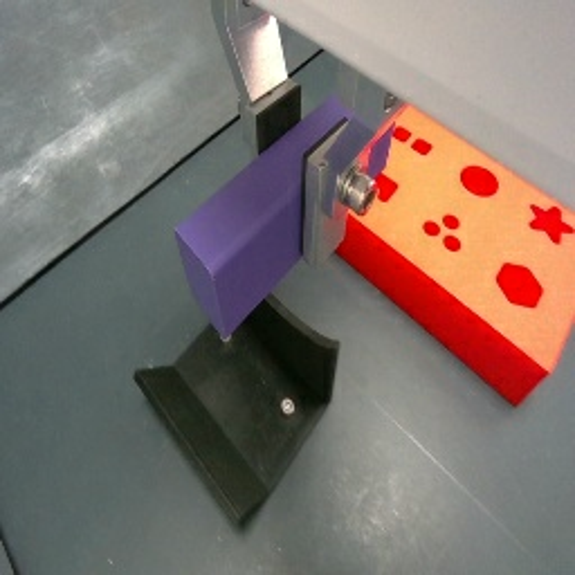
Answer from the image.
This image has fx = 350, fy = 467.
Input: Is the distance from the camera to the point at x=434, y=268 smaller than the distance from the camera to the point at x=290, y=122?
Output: no
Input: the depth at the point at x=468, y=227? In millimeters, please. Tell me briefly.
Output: Looks like 313 mm.
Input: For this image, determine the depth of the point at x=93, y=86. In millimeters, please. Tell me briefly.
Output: 393 mm or so.
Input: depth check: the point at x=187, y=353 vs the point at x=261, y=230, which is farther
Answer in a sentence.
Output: I'd go with the point at x=187, y=353.
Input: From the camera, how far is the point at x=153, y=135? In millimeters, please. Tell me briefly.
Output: Depth: 421 mm.
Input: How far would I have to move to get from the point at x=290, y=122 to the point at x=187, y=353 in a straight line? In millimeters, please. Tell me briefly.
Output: Roughly 206 mm.
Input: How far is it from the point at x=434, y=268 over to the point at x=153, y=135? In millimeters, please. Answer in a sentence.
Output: It comes to 334 mm.
